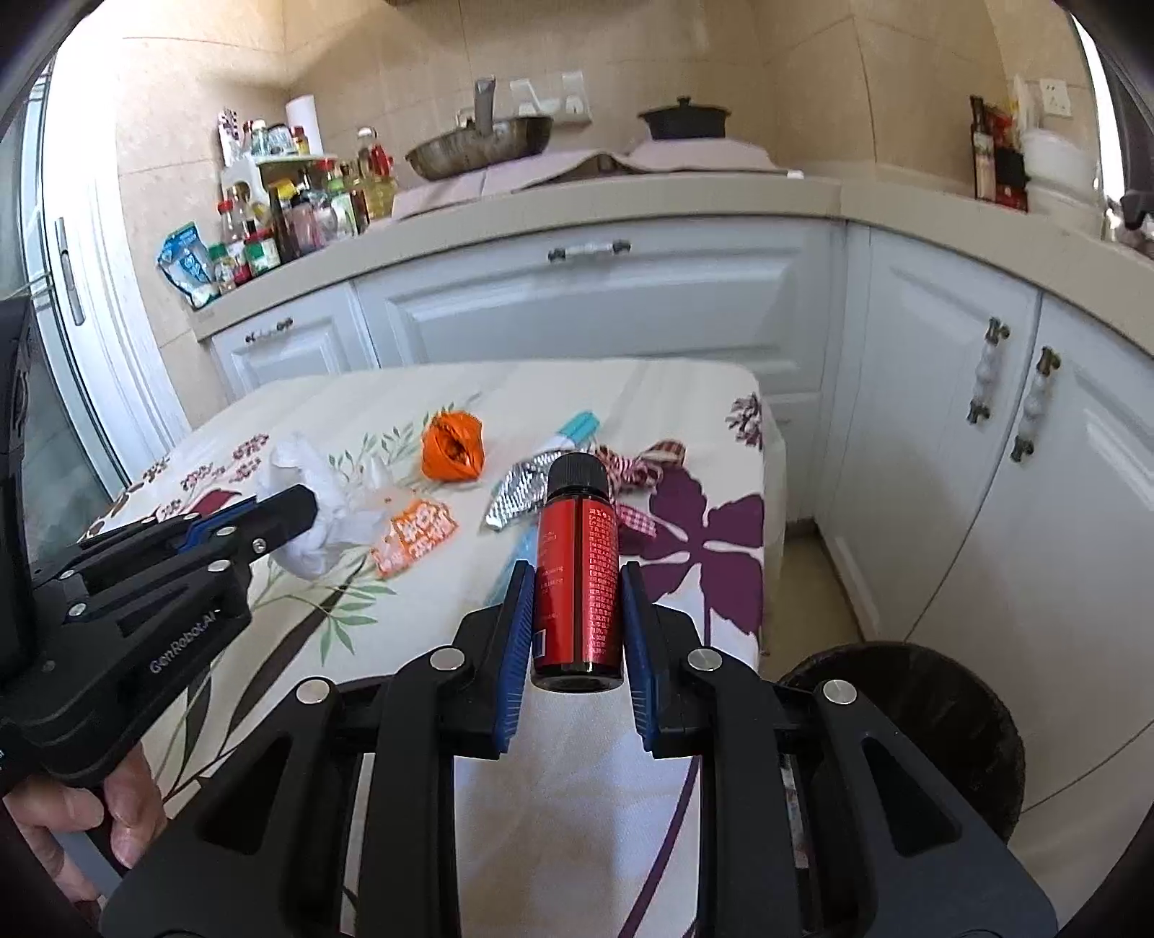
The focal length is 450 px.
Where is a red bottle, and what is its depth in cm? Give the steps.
Location: (578, 571)
Edges: (535, 572), (620, 573)
Size in the image = sqrt((620 - 535)^2 + (573 - 572)^2) = 85 px
Real size ≈ 2.2 cm
Distance = focal length * real size / size in the image = 450 * 2.2 / 85 = 11.6 cm
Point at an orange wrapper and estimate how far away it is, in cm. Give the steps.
Location: (451, 446)
Edges: (452, 410), (452, 483)
Size in the image = 483 - 410 = 73 px
Real size ≈ 4.7 cm
Distance = focal length * real size / size in the image = 450 * 4.7 / 73 = 29.0 cm
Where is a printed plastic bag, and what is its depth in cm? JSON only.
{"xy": [415, 535], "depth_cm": 23.5}
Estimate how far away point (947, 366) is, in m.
0.383
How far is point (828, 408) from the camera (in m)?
0.730
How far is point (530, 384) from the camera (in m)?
0.399
